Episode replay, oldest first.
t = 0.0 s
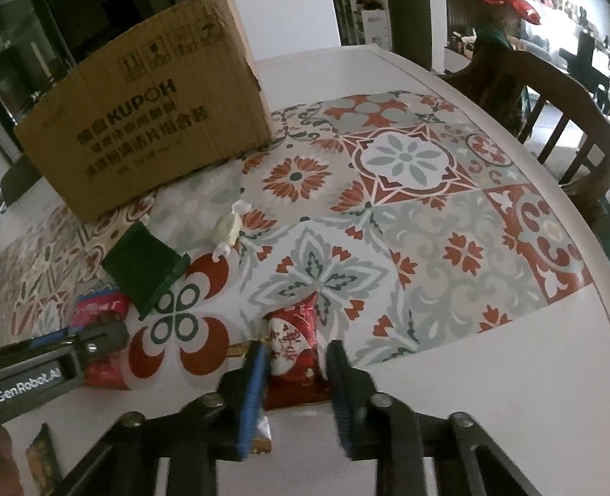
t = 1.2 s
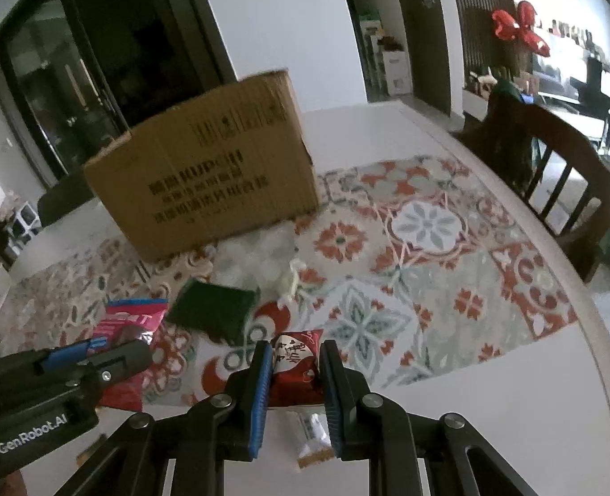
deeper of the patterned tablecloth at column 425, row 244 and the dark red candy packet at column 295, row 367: The patterned tablecloth
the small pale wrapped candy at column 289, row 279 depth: 0.234 m
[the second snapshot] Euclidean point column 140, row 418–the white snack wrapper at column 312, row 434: 0.117 m
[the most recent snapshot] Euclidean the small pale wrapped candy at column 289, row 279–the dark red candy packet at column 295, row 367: 0.129 m
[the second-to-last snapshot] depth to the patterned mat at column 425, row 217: 0.168 m
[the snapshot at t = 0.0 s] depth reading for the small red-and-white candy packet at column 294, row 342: 0.114 m
